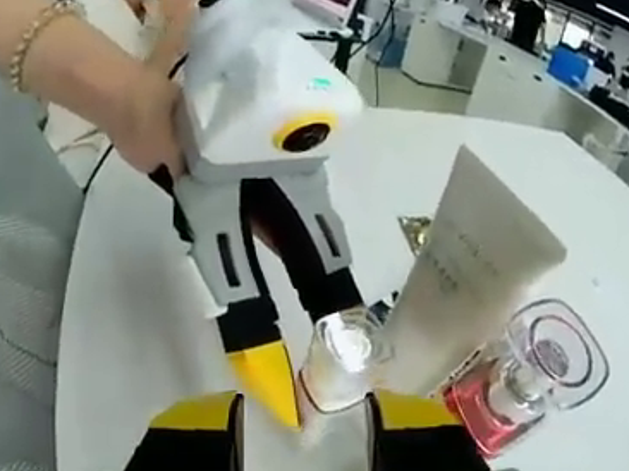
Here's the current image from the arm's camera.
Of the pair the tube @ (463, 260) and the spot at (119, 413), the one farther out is the spot at (119, 413).
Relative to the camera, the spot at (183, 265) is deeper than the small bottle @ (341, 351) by 17 cm.
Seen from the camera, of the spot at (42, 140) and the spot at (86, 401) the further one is the spot at (42, 140).
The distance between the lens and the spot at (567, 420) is 23 cm.
